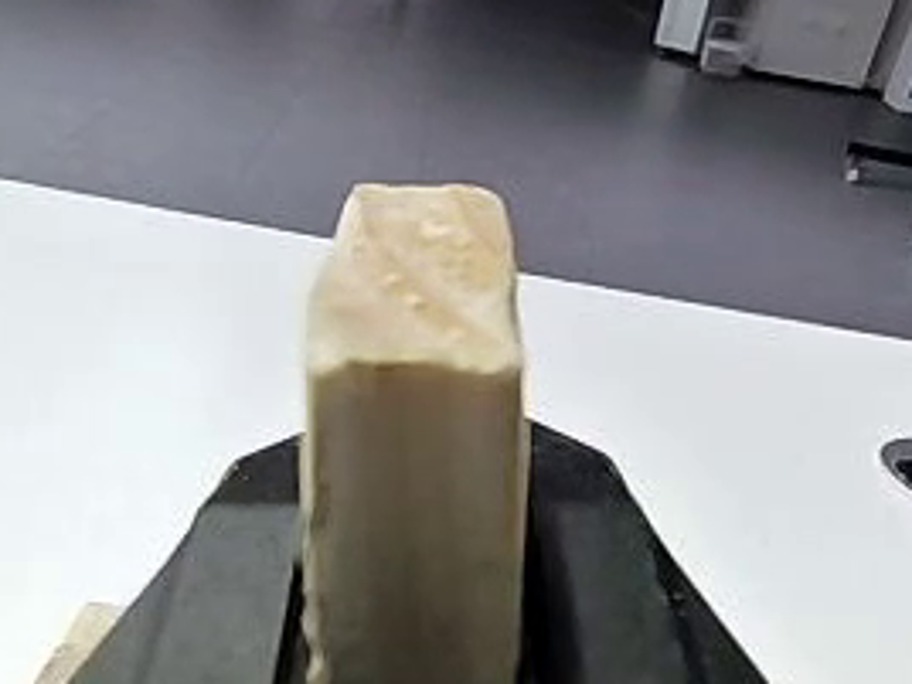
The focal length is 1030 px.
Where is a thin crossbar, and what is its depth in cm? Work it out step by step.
Position in the image: (413, 294)
Endpoints: (304, 644), (518, 644)
Apparent span = 518 − 304 = 214 px
Physical span ≈ 1.3 cm
Distance = focal length × physical span / apparent span = 1030 × 1.3 / 214 = 6.3 cm
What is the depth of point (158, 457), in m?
0.300
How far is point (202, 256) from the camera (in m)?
0.429
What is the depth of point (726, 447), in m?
0.363
